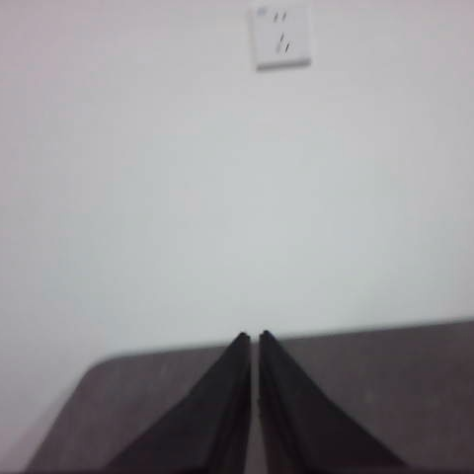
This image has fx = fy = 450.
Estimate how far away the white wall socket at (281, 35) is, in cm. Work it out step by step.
True span ≈ 9.0 cm
Edge pixels: (250, 39), (309, 33)
Span in the image = √((309 - 250)² + (39 - 33)²) = 59 px
Distance = focal length · true span / span in the image = 450 · 9.0 / 59 = 68.6 cm
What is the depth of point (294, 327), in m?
0.779
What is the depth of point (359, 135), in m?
0.715
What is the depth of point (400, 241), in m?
0.753
